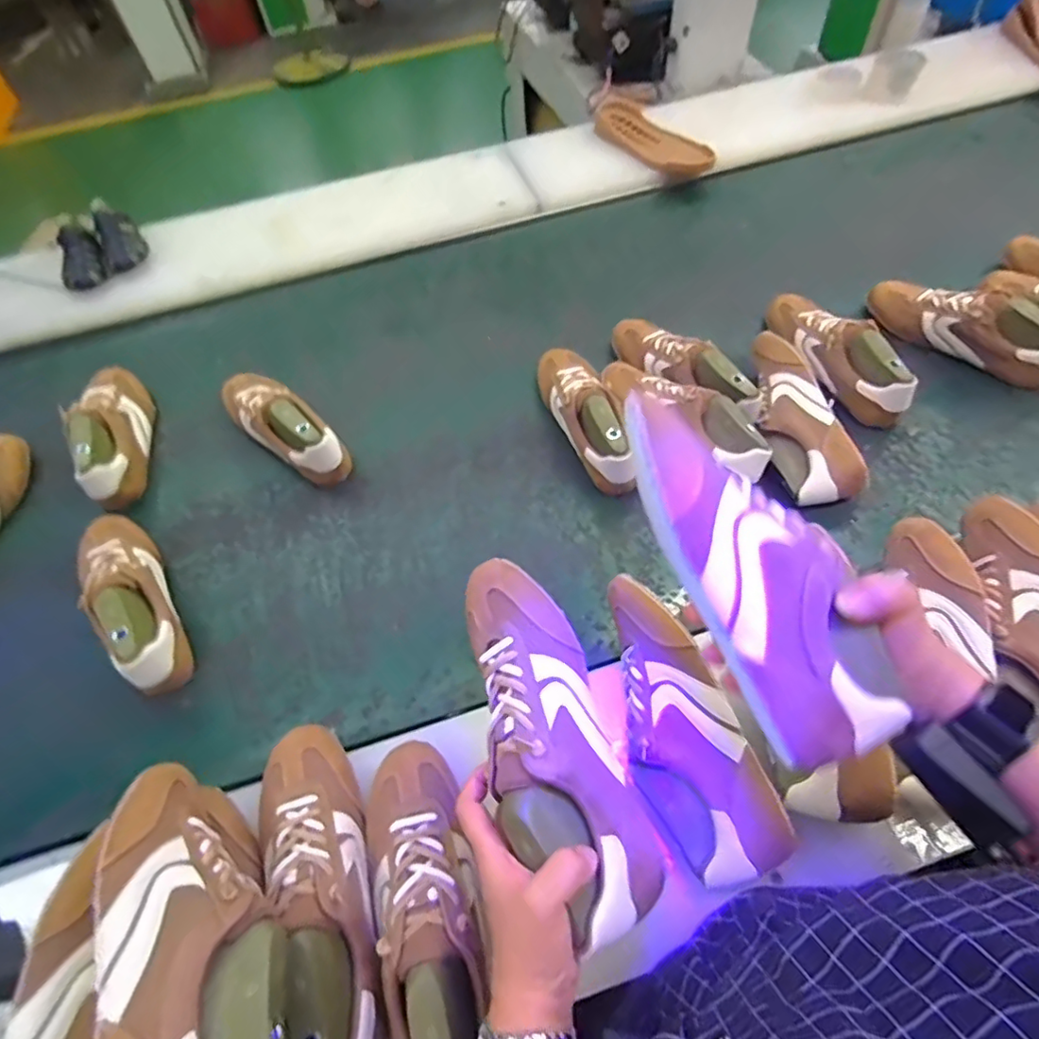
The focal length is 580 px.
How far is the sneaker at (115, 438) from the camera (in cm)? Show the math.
Edges: (109, 366), (108, 510)
Actual size across the view ≈ 20.8 cm
Apparent size = sqrt((109 - 108)^2 + (510 - 366)^2) = 144 px
Distance from the camera = focal length * actual size / apparent size = 580 * 20.8 / 144 = 83.8 cm
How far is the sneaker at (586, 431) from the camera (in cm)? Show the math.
Edges: (548, 350), (634, 489)
Actual size across the view ≈ 22.7 cm
Apparent size = sqrt((634 - 548)^2 + (489 - 350)^2) = 163 px
Distance from the camera = focal length * actual size / apparent size = 580 * 22.7 / 163 = 80.8 cm
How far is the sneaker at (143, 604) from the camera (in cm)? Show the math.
Edges: (100, 516), (158, 694)
Actual size across the view ≈ 22.1 cm
Apparent size = sqrt((158 - 100)^2 + (694 - 516)^2) = 187 px
Distance from the camera = focal length * actual size / apparent size = 580 * 22.1 / 187 = 68.5 cm
